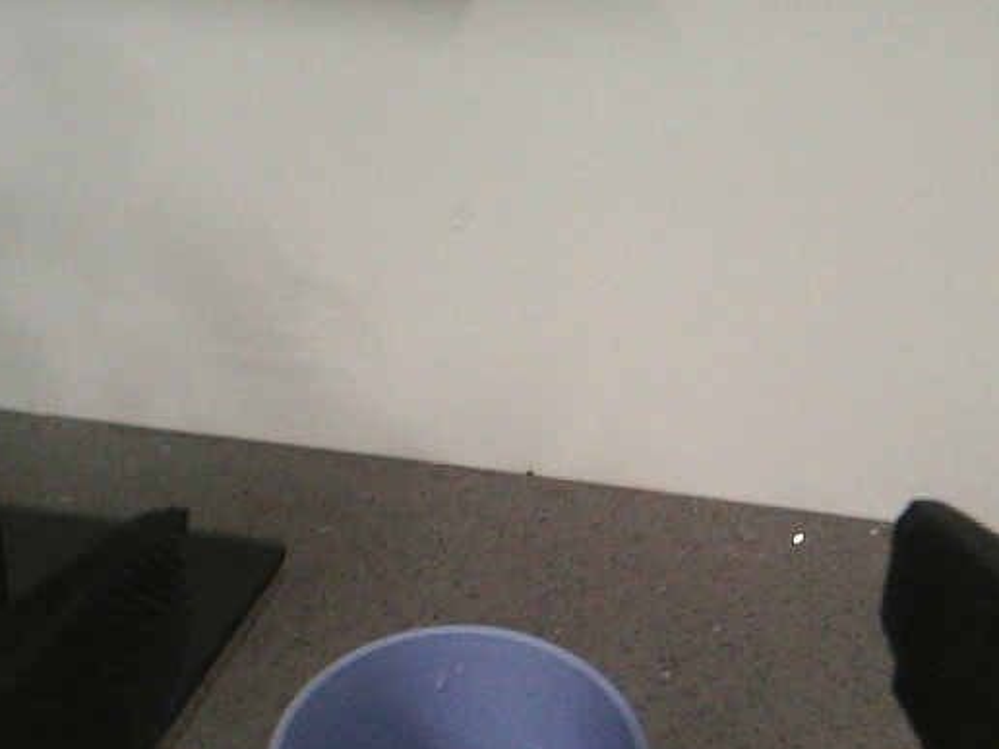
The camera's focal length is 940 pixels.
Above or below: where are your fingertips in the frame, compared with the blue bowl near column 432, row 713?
above
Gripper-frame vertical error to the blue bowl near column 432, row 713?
11.6 cm down
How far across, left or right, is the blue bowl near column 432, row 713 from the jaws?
3.0 cm to the left
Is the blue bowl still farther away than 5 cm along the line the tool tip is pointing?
yes
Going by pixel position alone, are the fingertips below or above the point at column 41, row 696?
above
